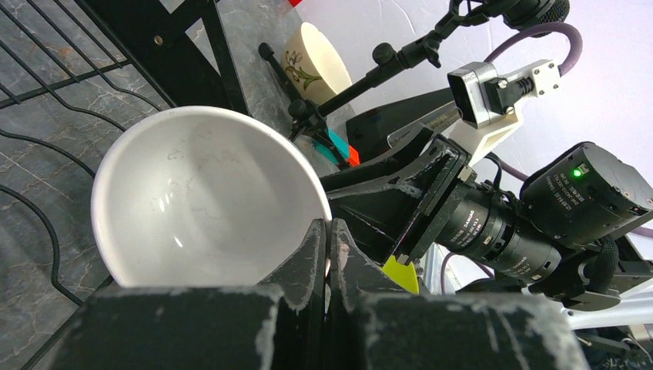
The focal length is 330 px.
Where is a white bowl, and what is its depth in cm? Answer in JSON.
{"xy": [209, 196], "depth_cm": 18.3}
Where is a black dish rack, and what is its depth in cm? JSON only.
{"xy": [148, 48], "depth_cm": 22.5}
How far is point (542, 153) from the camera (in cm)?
60.5
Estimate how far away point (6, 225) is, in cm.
15.8
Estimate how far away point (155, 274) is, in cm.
16.6
